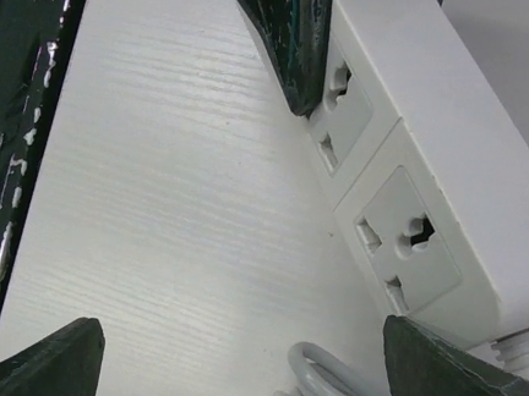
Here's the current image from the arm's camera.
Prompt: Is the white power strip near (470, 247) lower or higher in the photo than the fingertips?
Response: higher

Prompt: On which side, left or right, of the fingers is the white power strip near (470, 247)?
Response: right

